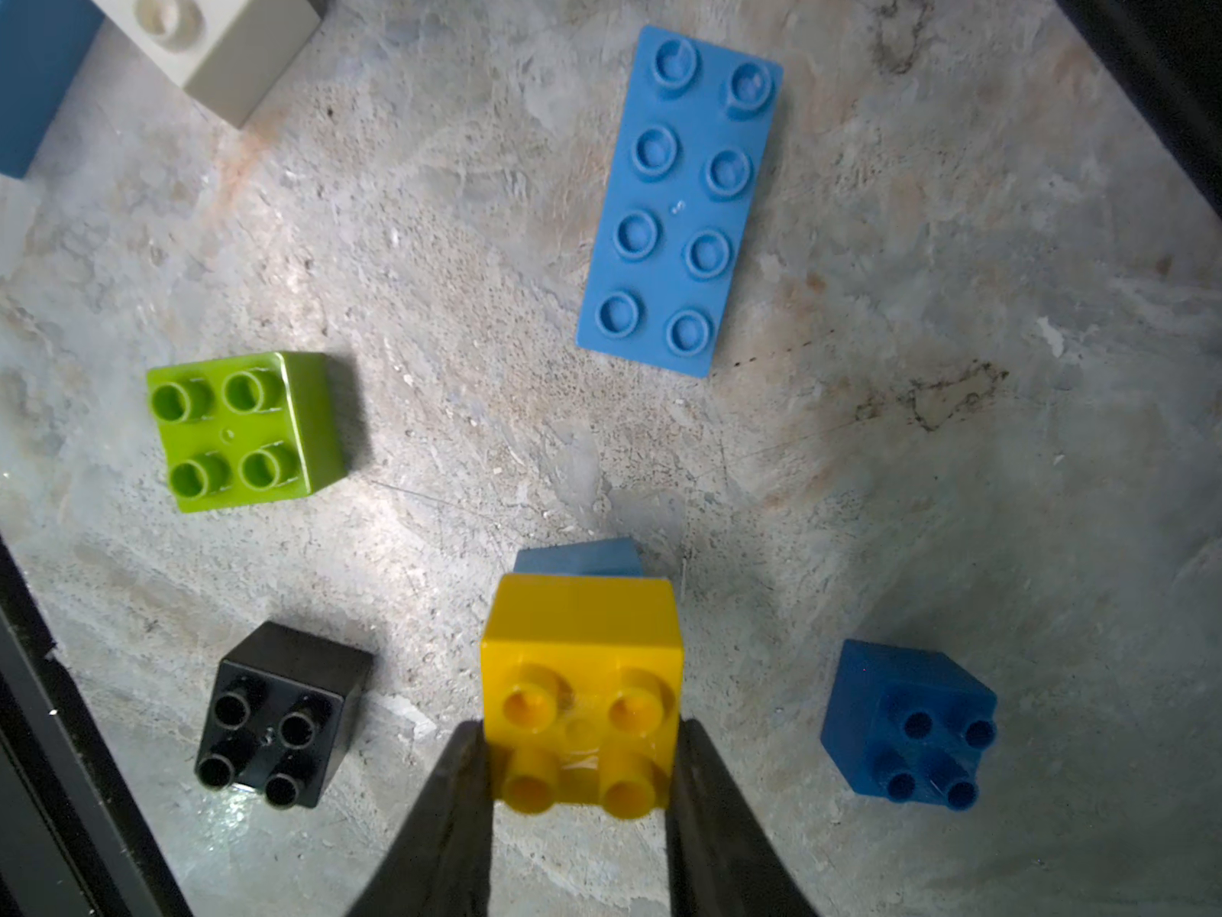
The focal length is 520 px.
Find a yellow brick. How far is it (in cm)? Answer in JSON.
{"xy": [580, 641], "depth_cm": 8.0}
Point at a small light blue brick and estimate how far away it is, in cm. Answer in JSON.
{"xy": [703, 93], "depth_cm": 10.6}
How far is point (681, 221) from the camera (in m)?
0.112
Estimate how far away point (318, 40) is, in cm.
11.8
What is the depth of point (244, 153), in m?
0.122
